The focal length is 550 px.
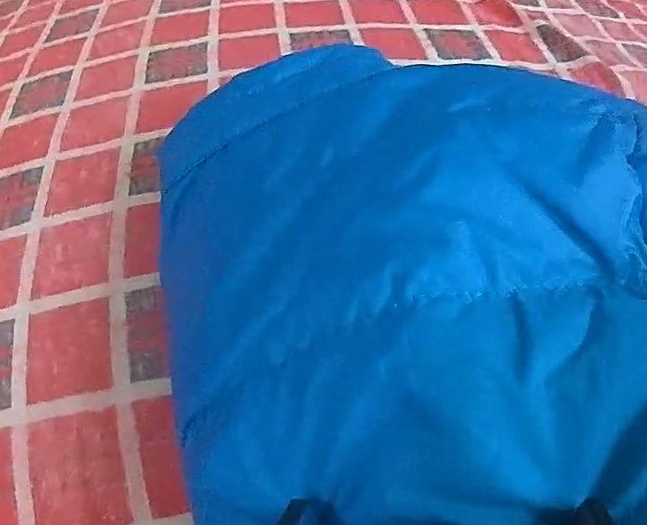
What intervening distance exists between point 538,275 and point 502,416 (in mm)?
42

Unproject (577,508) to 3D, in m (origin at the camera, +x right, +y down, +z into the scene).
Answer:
(0.055, 0.054, 0.102)

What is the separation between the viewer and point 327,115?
178 millimetres

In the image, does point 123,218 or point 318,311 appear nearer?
point 318,311

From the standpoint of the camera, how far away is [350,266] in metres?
0.14

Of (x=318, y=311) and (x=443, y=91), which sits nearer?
(x=318, y=311)

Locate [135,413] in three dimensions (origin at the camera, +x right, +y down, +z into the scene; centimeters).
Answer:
(-7.1, 5.2, 18.9)

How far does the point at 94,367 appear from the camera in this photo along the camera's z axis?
7.89 inches

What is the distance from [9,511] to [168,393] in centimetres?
7.9

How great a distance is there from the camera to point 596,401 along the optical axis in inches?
4.55

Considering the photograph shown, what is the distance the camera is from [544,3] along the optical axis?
433 millimetres

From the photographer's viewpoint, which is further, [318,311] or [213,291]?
[213,291]

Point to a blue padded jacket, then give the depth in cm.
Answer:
(443, 330), 12.4 cm

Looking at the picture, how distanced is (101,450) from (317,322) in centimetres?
10.6

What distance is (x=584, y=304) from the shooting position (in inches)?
5.14

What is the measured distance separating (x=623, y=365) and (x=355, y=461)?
72 millimetres

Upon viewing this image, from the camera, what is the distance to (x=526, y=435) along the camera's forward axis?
110 mm

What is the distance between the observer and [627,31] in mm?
424
